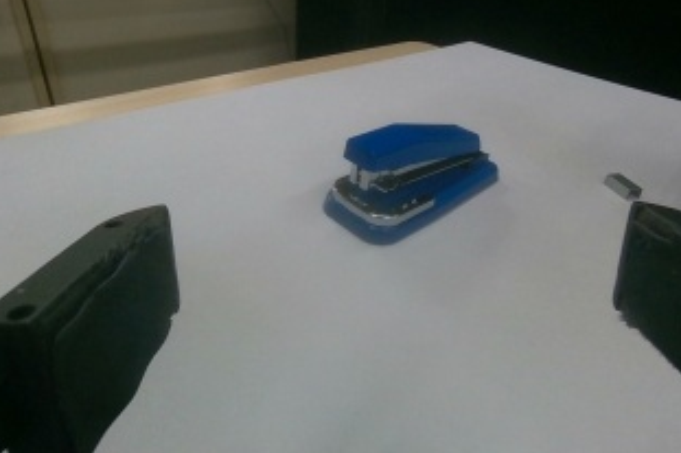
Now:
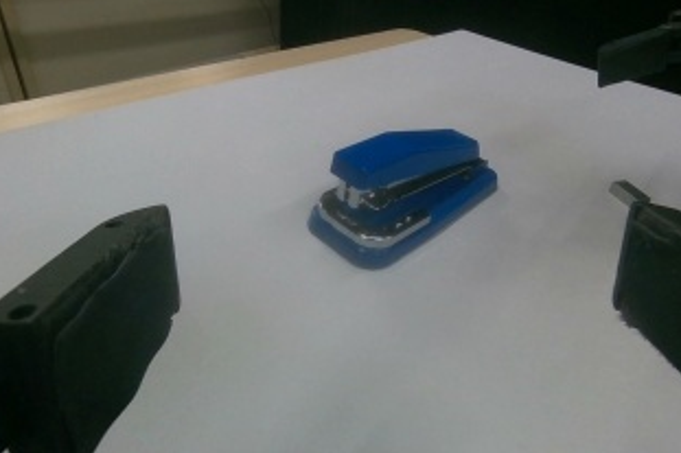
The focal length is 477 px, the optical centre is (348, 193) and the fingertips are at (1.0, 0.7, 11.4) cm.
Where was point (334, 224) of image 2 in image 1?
[346, 205]
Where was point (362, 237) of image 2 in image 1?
[372, 215]
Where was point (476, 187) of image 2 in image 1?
[478, 176]
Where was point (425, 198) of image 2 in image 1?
[430, 184]
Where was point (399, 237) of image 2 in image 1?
[407, 216]
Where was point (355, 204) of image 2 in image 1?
[366, 187]
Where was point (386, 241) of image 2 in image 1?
[394, 219]
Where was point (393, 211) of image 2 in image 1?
[400, 194]
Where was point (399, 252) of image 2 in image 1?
[406, 232]
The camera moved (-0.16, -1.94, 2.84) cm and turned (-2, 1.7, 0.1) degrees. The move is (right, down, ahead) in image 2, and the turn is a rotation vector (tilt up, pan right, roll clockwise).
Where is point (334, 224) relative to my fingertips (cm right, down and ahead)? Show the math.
Match in image 1: (346, 205)
Lens distortion: small
With the camera's turn undone = (346, 205) rotated by (2, -1.7, -0.1) degrees = (332, 188)
Parallax in y = 188 - 224 = -36 px
Pixels from centre = 188 - 193 = -5 px
Depth = (focal length × move down - pixels from centre × move ahead) / parallax = (477 × (-1.94) - (-5) × 2.84) / (-36) = (-925.38 - (-14.2)) / (-36) = -911.18 / (-36) = 25.3 cm
Right of the camera = (x - centre x) × depth / focal length = (334 - 348) × 25.3 / 477 = -0.7 cm
Down from the camera = (y - centre y) × depth / focal length = (224 - 193) × 25.3 / 477 = 1.6 cm
Offset = (right, down, depth) - fingertips = (-0.7, 1.6, 25.3) - (1.0, 0.7, 11.4) = (-1.7, 0.9, 13.9) cm
Between the fingers? no
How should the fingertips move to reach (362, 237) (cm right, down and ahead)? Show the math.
Match in image 1: (372, 215)
Lens distortion: small
With the camera's turn undone = (372, 215) rotated by (2, -1.7, -0.1) degrees = (358, 198)
Parallax in y = 198 - 237 = -39 px
Pixels from centre = 198 - 193 = 5 px
Depth = (focal length × move down - pixels from centre × move ahead) / parallax = (477 × (-1.94) - 5 × 2.84) / (-39) = (-925.38 - 14.2) / (-39) = -939.58 / (-39) = 24.1 cm
Right of the camera = (x - centre x) × depth / focal length = (362 - 348) × 24.1 / 477 = 0.7 cm
Down from the camera = (y - centre y) × depth / focal length = (237 - 193) × 24.1 / 477 = 2.2 cm
Offset = (right, down, depth) - fingertips = (0.7, 2.2, 24.1) - (1.0, 0.7, 11.4) = (-0.3, 1.5, 12.7) cm
Between the fingers? no
